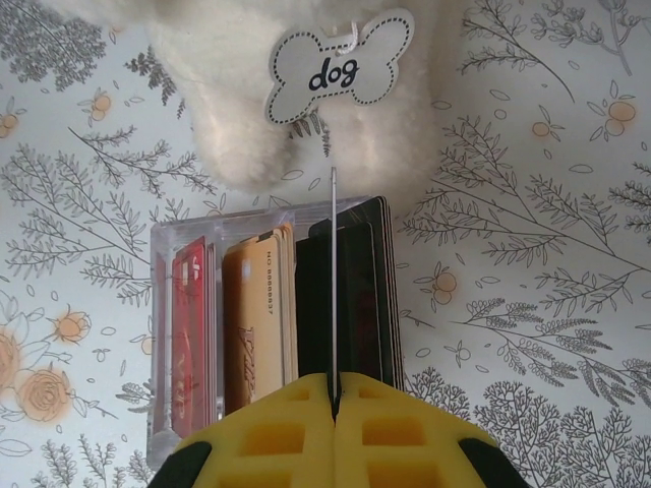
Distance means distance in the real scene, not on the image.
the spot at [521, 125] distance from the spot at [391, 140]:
91 millimeters.
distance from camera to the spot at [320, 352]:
143 millimeters.
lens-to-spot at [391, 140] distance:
170 millimeters.
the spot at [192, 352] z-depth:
169 millimeters.
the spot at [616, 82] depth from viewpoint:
211 millimeters.
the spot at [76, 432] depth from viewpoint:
210 millimeters.
